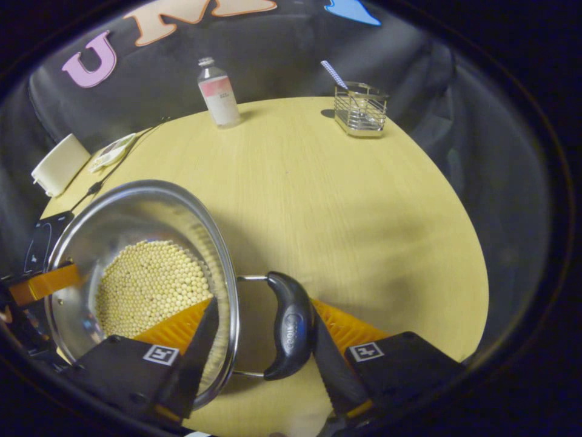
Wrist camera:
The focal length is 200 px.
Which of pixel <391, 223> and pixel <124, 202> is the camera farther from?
pixel <391, 223>
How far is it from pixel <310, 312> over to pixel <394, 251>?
13.3cm
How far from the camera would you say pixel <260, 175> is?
26.3cm
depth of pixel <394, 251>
19.1cm
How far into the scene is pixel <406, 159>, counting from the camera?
28.0cm
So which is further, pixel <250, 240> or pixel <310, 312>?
pixel <250, 240>
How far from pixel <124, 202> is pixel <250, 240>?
15.3cm
